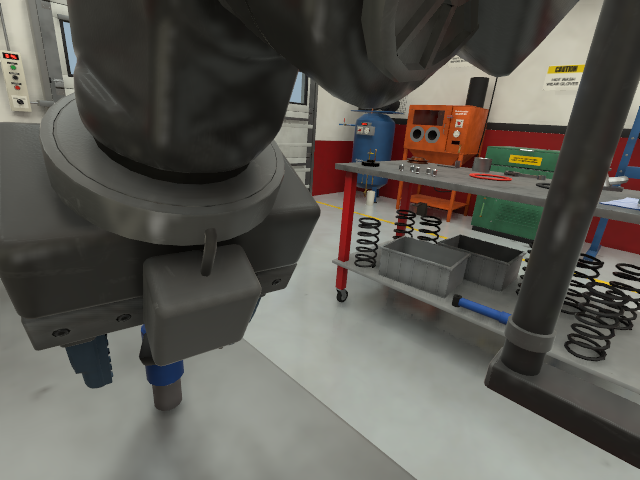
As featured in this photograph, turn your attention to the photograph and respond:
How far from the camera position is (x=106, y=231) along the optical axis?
89 millimetres

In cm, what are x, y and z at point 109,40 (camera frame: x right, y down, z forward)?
(-4.6, -4.4, 7.4)

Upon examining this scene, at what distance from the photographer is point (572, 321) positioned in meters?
1.55

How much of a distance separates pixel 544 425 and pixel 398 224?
124.6 cm

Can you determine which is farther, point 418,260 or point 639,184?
point 639,184

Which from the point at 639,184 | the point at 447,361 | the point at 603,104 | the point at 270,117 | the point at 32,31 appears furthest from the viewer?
the point at 639,184

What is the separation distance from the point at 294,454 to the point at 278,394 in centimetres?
4.7

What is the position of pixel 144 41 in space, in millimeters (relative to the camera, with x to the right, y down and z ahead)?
(-33, -38, 64)

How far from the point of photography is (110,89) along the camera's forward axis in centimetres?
8.0

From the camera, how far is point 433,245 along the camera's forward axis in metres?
1.95

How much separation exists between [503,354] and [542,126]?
4617 millimetres

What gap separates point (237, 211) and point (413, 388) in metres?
1.61

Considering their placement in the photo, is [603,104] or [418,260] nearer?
[603,104]

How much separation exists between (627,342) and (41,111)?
4118 millimetres

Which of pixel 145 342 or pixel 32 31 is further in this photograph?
pixel 32 31

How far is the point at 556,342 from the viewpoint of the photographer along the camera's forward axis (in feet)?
4.53

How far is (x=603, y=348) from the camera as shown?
124.3 cm

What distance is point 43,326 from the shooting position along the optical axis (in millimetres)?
103

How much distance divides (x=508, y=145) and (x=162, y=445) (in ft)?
16.11

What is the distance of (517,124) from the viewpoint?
4.12 m

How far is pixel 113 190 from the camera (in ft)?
0.27

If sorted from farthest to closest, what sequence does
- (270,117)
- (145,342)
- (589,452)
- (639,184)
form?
(639,184)
(589,452)
(145,342)
(270,117)

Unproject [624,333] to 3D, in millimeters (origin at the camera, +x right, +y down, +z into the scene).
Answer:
(1342, 412, 1482)
